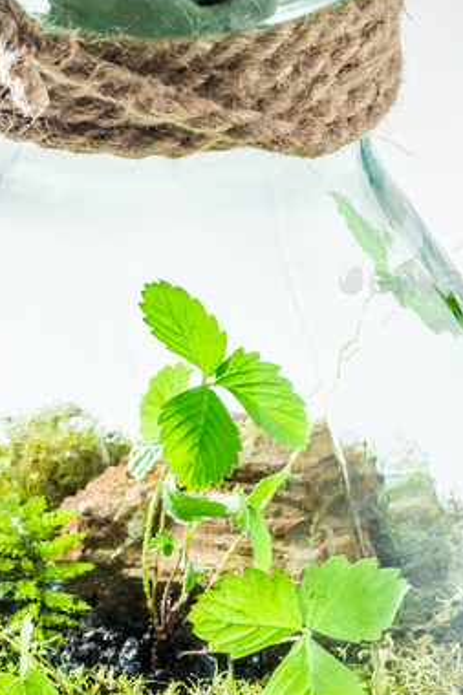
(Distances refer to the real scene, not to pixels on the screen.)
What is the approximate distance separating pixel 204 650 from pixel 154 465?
90 millimetres

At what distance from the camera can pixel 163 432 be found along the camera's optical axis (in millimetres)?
704

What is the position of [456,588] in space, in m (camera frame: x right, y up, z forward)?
(0.10, -0.11, 0.80)

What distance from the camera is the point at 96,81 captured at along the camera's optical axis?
26.6 inches

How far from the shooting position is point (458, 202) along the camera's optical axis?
5.18 ft

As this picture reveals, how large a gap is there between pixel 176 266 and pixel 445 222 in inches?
33.1

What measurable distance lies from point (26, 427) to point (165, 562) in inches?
3.5

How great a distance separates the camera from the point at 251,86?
69cm

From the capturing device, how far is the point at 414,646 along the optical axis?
2.56 ft

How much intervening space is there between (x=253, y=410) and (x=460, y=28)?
127 centimetres

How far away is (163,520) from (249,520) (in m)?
0.09

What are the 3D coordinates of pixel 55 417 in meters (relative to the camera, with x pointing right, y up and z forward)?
(-0.08, -0.03, 0.77)

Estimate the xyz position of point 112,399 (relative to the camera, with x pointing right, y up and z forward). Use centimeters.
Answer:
(-5, -2, 76)

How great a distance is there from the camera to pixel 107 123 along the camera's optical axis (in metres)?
0.69

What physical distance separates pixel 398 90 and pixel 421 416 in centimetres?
15

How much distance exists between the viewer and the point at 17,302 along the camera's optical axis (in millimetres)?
742

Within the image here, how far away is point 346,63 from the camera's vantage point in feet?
2.36

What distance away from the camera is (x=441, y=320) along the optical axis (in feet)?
2.63
